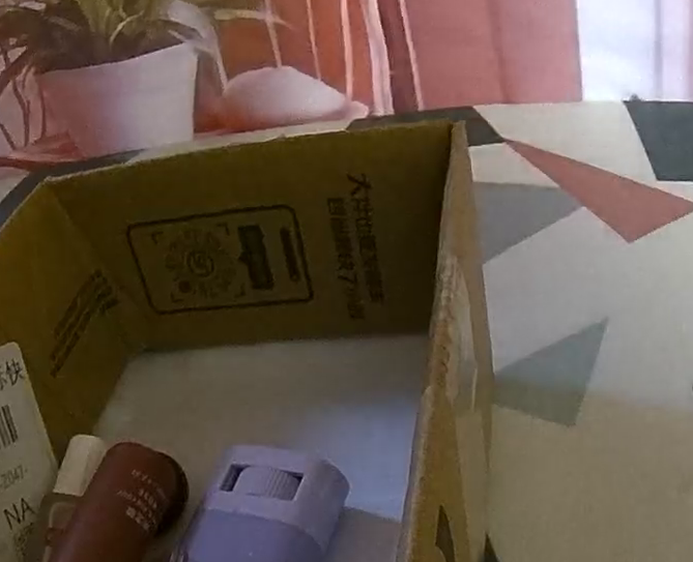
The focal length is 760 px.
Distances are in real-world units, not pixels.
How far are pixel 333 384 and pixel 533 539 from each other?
92 millimetres

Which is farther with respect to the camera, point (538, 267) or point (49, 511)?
point (538, 267)

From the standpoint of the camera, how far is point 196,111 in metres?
0.61

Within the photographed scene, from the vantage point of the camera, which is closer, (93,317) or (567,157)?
(93,317)

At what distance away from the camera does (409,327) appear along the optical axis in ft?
0.97

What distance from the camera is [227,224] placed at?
280 mm

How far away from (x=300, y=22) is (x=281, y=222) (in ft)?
1.08

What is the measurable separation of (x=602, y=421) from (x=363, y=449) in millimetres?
91

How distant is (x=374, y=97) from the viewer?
58.7 cm

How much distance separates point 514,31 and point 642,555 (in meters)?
0.45

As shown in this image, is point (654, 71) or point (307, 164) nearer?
point (307, 164)

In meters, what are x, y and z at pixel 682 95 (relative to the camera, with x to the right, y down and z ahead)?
(0.259, -0.157, 0.566)

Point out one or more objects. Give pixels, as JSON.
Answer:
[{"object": "pale slim tube", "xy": [73, 476]}]

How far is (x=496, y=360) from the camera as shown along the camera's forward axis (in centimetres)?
31.2

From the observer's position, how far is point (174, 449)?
0.27m

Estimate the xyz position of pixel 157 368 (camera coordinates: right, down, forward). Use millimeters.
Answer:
(-76, 34, 307)

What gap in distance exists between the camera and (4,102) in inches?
24.56

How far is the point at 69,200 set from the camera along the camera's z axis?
11.11 inches
